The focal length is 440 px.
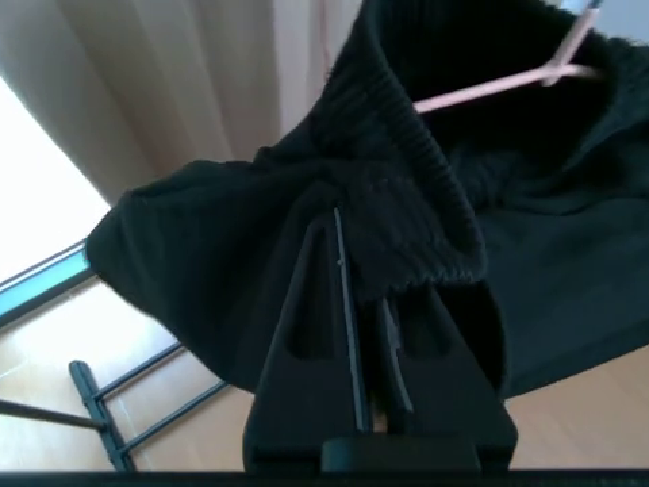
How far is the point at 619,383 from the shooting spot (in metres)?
1.261

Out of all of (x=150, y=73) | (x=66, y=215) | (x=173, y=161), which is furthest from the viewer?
(x=66, y=215)

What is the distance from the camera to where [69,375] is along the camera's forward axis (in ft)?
3.980

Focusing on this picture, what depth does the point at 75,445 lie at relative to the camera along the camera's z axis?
3.735ft

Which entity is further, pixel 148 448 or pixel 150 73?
pixel 148 448

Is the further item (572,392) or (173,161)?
(572,392)

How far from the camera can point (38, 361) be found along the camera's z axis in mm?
1221

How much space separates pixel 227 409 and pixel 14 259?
2.364ft

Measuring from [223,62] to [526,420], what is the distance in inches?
46.19

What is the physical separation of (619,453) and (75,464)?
1.430 m

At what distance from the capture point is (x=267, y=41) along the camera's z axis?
0.748 meters

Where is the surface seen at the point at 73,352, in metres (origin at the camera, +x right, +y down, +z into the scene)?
(-0.718, 0.312, 1.239)

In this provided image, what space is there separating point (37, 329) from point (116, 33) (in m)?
1.006

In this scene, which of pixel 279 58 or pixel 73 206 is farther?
pixel 73 206

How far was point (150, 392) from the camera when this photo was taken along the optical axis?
1212 mm

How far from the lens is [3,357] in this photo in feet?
4.002

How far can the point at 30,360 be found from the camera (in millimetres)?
1221

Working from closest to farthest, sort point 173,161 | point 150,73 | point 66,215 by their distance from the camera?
point 150,73, point 173,161, point 66,215

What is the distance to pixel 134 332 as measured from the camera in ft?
4.181

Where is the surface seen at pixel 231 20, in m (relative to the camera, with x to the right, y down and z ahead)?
(-0.145, -0.350, 0.684)

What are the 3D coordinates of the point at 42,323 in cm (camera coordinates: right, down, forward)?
(-82.7, 23.6, 126.8)

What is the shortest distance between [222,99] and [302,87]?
0.169 meters

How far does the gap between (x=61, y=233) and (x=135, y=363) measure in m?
0.420
